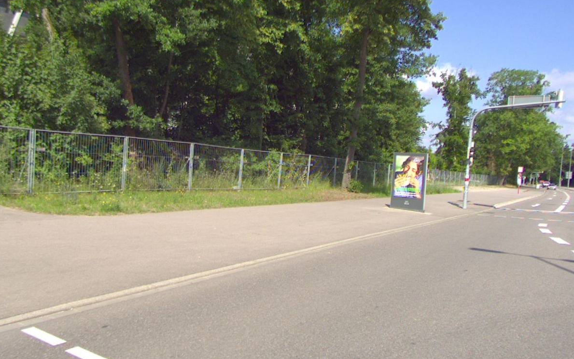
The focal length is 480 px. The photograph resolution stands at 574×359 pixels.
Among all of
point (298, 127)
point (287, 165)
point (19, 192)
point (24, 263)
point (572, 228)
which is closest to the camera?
point (24, 263)

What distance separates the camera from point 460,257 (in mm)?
9679

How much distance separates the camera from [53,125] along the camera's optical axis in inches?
591

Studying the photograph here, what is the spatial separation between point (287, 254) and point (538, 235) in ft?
30.3

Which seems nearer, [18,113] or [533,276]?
[533,276]

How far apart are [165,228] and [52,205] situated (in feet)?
12.4

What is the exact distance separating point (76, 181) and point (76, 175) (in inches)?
11.2

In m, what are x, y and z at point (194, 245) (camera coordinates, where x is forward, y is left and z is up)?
(8.56, 1.69, -1.16)

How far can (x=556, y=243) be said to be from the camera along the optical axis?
42.5 ft

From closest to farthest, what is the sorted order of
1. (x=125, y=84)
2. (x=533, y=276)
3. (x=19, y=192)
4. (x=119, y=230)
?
(x=533, y=276)
(x=119, y=230)
(x=19, y=192)
(x=125, y=84)

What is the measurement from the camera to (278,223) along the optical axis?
12629mm

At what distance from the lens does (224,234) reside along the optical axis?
10154 mm

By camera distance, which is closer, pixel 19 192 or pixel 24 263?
pixel 24 263

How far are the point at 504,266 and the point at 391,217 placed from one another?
8.09 meters

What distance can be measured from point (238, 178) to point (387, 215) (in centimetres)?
843

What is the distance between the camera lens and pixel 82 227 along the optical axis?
30.4 ft

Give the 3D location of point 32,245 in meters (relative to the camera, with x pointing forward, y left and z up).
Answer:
(7.30, 4.14, -1.04)

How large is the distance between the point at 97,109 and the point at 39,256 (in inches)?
451

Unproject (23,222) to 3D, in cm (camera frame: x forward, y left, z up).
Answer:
(920, 541, -85)

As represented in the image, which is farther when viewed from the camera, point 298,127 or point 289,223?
point 298,127

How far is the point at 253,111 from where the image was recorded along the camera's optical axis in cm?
2653

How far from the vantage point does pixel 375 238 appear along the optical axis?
38.2ft

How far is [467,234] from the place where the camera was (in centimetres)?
1389
